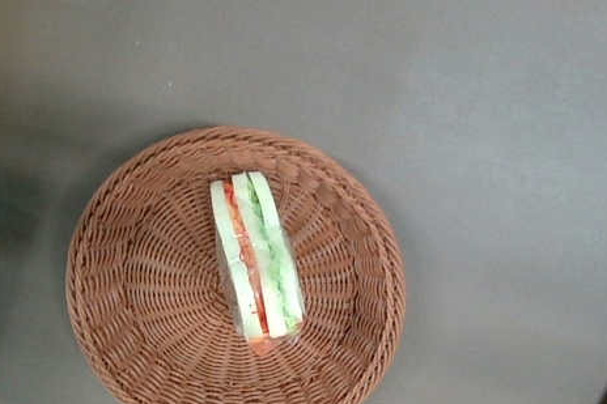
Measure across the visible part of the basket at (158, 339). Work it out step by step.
True size ~ 28.8 cm
Opposite edges: (122, 402), (350, 174)
Size in pixels = sqrt((350 - 122)**2 + (402 - 174)**2) = 322 px
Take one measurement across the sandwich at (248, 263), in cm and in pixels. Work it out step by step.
True size ~ 5.3 cm
Opposite edges: (224, 270), (291, 253)
Size in pixels = sqrt((291 - 224)**2 + (270 - 253)**2) = 69 px
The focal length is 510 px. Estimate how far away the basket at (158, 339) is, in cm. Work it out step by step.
Distance from the camera = focal length * true size / size in pixels = 510 * 28.8 / 322 = 45.6 cm
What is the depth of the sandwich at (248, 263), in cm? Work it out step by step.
Distance from the camera = focal length * true size / size in pixels = 510 * 5.3 / 69 = 39.2 cm
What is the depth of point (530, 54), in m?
0.427
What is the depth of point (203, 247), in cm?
45.9
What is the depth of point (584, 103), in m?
0.435
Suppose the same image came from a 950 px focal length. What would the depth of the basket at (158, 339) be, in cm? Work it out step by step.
Distance from the camera = focal length * true size / size in pixels = 950 * 28.8 / 322 = 85.0 cm
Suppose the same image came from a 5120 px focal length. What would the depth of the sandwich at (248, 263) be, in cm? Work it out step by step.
Distance from the camera = focal length * true size / size in pixels = 5120 * 5.3 / 69 = 393.3 cm
